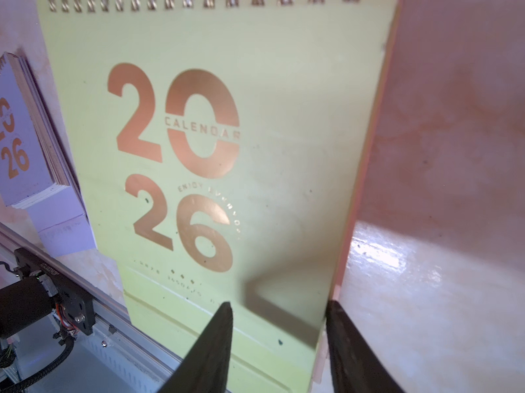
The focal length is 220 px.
**Does reaching the yellow-green calendar mean moving the hand left or right?**
Left, I think.

**Going 3 centimeters along the direction the fingers point: short of the yellow-green calendar still? (yes/no)**
no

